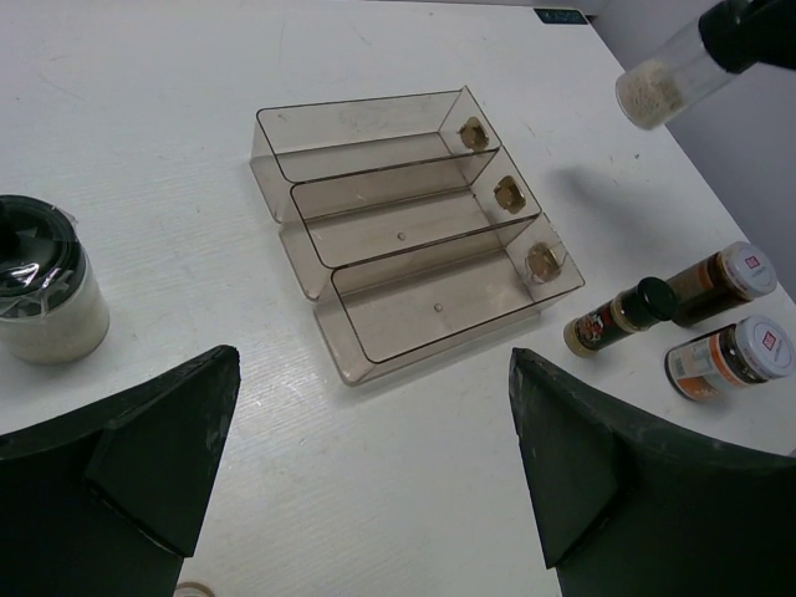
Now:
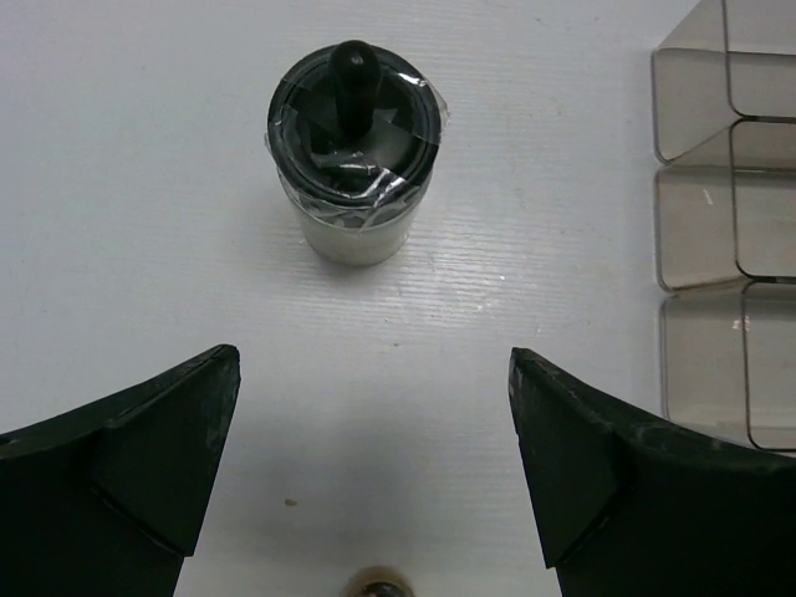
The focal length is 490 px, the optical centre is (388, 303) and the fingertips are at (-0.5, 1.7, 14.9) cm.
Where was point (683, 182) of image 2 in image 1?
[292, 233]
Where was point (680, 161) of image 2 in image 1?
[285, 220]
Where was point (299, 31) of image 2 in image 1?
out of view
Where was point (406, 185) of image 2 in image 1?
[60, 271]
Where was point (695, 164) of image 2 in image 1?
[293, 221]
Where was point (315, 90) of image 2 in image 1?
out of view
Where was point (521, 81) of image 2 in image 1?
[163, 198]
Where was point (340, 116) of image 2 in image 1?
out of view
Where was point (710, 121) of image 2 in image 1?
[284, 191]
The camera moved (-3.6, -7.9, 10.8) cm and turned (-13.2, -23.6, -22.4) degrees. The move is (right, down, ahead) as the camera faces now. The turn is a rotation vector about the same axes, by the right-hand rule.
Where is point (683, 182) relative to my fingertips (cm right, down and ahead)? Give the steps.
Same point in image 1: (292, 233)
Lens distortion: small
Without the rotation = (292, 233) rotated by (13.2, 23.6, 22.4) degrees = (554, 117)
Parallax in x = 554 − 683 = -129 px
Pixels from centre = 554 − 388 = 166 px
Depth = (focal length × move right − pixels from centre × move ahead) / parallax = (490 × (-3.6) − 166 × 10.8) / (-129) = (-1764 − 1792.8) / (-129) = -3556.8 / (-129) = 27.6 cm
Right of the camera ≈ 16.8 cm
Down from the camera ≈ -6.9 cm
From the fingertips = (right, down, depth) − fingertips = (16.8, -6.9, 27.6) − (-0.5, 1.7, 14.9) = (17.3, -8.6, 12.7) cm
Between the fingers? no
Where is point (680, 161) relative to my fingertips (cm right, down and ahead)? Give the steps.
Same point in image 1: (285, 220)
Lens distortion: small
Without the rotation = (285, 220) rotated by (13.2, 23.6, 22.4) degrees = (553, 101)
Parallax in x = 553 − 680 = -127 px
Pixels from centre = 553 − 388 = 165 px
Depth = (focal length × move right − pixels from centre × move ahead) / parallax = (490 × (-3.6) − 165 × 10.8) / (-127) = (-1764 − 1782) / (-127) = -3546 / (-127) = 27.9 cm
Right of the camera ≈ 16.9 cm
Down from the camera ≈ -8.2 cm
From the fingertips = (right, down, depth) − fingertips = (16.9, -8.2, 27.9) − (-0.5, 1.7, 14.9) = (17.4, -9.9, 13.0) cm
Between the fingers? no
